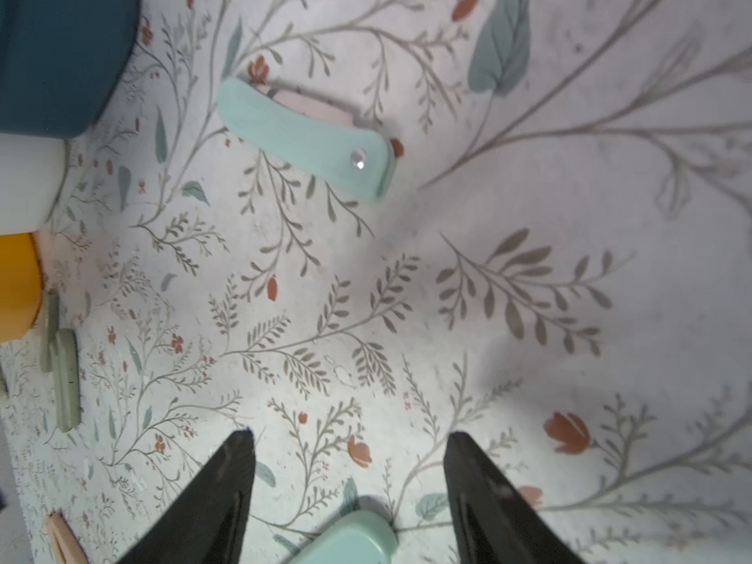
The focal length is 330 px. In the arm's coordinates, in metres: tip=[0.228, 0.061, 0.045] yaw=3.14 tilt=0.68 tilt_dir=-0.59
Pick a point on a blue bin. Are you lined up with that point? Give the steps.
Blue bin: pixel (27, 65)
Where the gripper would land if lowered vertically: (408, 395)
Offset right in the picture ≈ -0.205 m
Offset up in the picture ≈ 0.143 m
Picture right, in the arm's axes = (cos(yaw), sin(yaw)) = (cos(3.14), sin(3.14)) = (-1.000, 0.002)
Picture up, in the arm's axes = (-sin(yaw), cos(yaw)) = (-0.002, -1.000)
Move = offset right · picture right + offset up · picture up = -0.205 · (-1.000, 0.002) + 0.143 · (-0.002, -1.000) = (0.205, -0.143) m
Goal = tip + move = (0.228, 0.061) + (0.205, -0.143) = (0.433, -0.082) m
Distance to move = √(0.205² + (-0.143)²) = 0.250 m
Lined up (within 0.02 m)? 0.250 ≥ 0.02, so no
